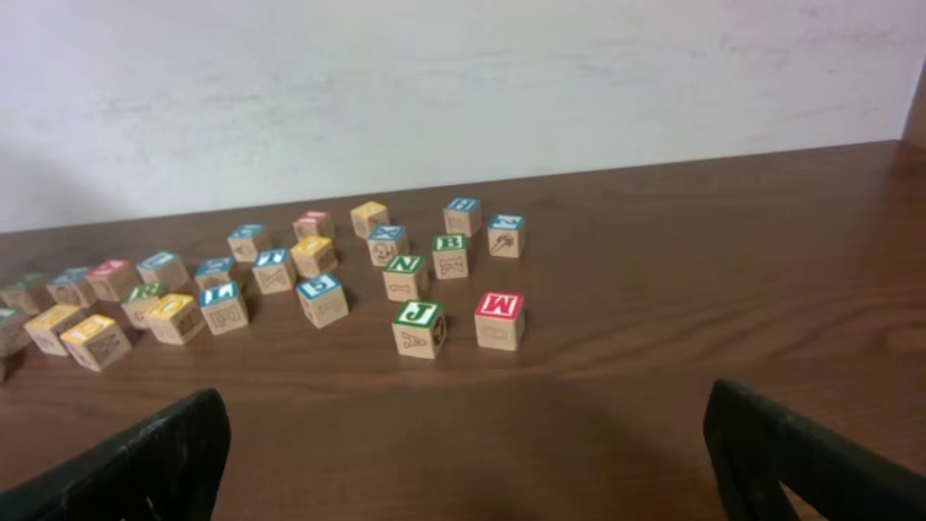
**Question:** With the camera looking straight north, which compass direction, east or west, leads from the blue-faced cube at x=323, y=298 toward the tan cube at x=97, y=345?
A: west B: east
**Answer:** A

**Question:** If things can only be pushed rightward in the camera's view, which of the blue-faced cube at x=323, y=298 or the tan cube at x=97, y=345 should be pushed to widen the gap between them?
A: the tan cube B: the blue-faced cube
**Answer:** B

